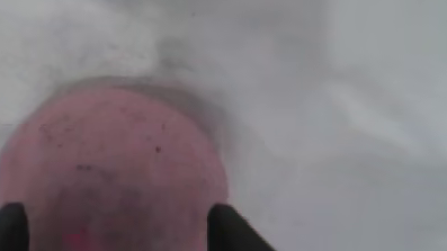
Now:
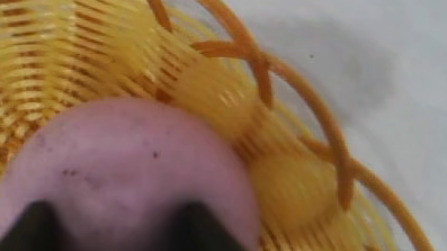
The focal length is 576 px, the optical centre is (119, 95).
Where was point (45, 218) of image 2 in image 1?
on the gripper
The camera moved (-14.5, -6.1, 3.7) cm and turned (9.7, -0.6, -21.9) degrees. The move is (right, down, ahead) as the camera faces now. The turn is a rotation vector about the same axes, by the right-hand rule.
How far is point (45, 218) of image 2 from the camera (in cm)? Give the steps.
Match in image 1: it moves with the camera, so can't triangulate
Depth by eye: about 10.6 cm
